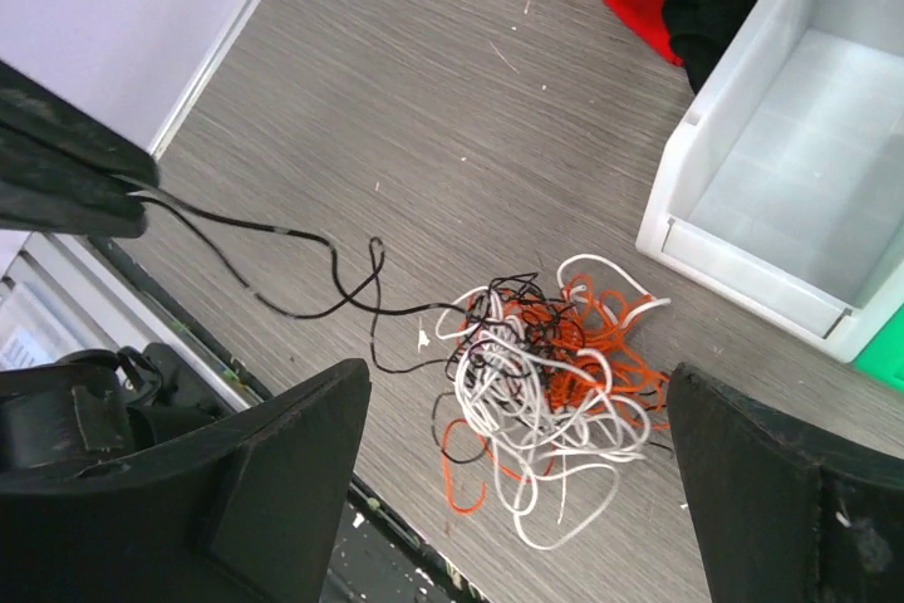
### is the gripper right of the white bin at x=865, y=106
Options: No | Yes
No

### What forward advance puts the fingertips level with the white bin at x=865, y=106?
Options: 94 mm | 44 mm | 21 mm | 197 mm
197 mm

